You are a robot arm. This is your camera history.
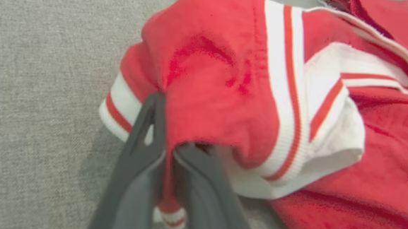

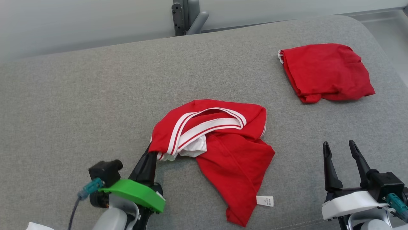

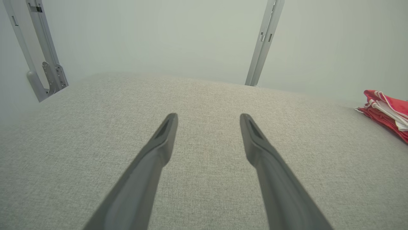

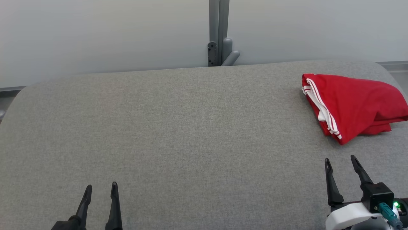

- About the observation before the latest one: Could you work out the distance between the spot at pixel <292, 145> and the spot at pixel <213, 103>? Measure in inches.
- Approximately 6.7 inches.
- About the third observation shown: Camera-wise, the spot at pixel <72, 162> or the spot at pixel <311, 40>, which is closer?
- Going with the spot at pixel <72, 162>.
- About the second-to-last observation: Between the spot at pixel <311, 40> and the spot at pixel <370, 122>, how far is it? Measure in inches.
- Around 17.3 inches.
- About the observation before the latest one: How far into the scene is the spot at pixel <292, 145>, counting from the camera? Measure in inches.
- Maybe 10.4 inches.
